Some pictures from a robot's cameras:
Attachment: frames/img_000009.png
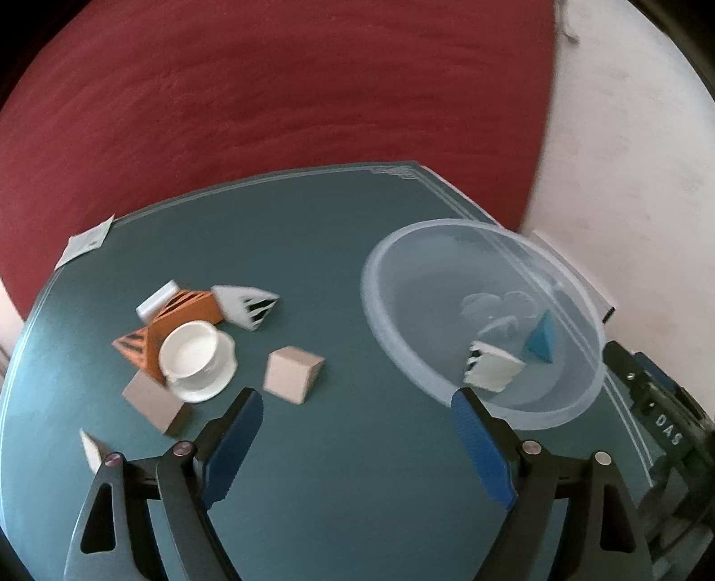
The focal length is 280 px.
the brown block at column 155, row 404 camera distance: 14.5 cm
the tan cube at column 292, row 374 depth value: 17.1 cm
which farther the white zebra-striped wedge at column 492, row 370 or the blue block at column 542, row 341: The blue block
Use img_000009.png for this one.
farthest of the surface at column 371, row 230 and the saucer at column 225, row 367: The surface at column 371, row 230
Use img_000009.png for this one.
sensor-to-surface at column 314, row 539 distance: 10.6 cm
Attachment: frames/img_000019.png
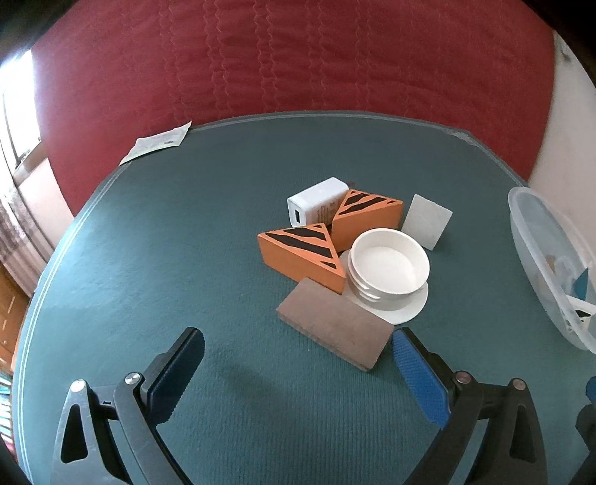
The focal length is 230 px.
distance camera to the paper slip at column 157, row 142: 34.6 cm
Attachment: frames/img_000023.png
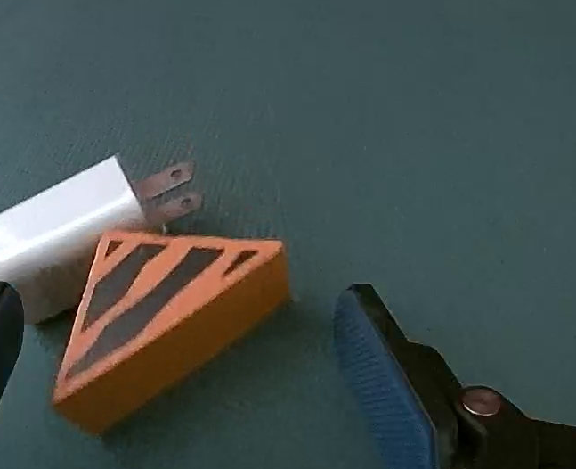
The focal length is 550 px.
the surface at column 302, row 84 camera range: 18.9 cm
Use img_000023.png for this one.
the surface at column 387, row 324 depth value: 10.3 cm
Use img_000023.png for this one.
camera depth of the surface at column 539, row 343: 13.6 cm
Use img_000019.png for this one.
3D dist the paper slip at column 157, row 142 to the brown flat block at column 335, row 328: 46.7 cm
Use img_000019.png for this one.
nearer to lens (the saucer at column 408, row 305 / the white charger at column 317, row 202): The saucer
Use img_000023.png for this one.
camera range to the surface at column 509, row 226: 15.5 cm
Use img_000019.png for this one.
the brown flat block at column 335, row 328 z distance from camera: 11.4 cm
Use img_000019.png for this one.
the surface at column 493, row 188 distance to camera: 23.1 cm
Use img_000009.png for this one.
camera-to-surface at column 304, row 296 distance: 24.5 cm
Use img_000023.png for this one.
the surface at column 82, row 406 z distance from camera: 11.3 cm
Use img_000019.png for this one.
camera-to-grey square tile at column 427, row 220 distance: 14.8 cm
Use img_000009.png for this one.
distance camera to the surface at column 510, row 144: 63.0 cm
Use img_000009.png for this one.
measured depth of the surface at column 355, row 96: 46.4 cm
